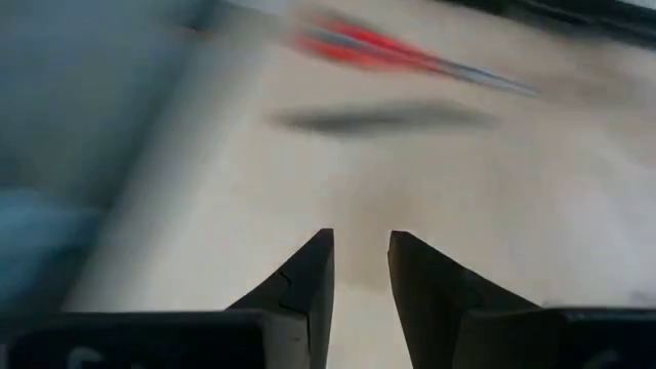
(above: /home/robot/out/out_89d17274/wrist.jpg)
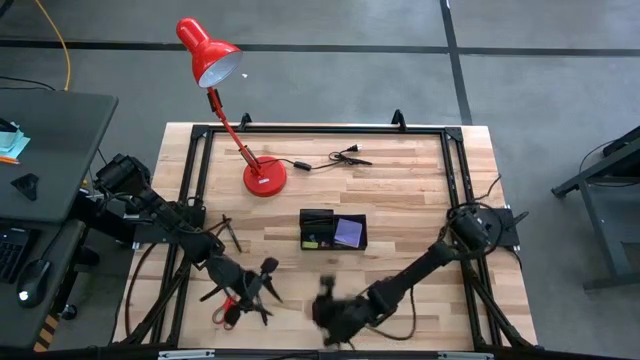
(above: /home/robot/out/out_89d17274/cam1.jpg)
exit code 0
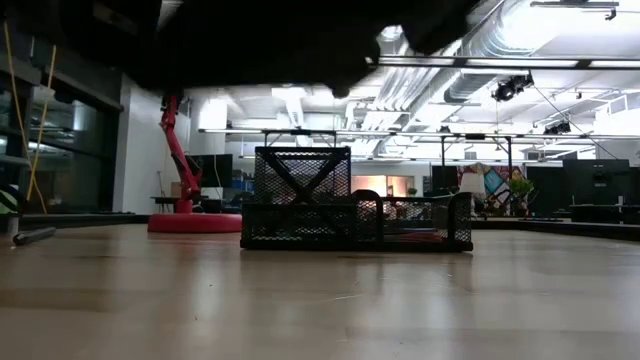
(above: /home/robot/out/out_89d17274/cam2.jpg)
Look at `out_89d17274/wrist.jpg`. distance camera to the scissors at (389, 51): 294 millimeters
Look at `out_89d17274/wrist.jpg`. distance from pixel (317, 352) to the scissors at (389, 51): 278 millimeters
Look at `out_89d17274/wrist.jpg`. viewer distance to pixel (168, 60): 239 millimeters
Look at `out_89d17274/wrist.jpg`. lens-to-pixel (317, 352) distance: 68 millimeters
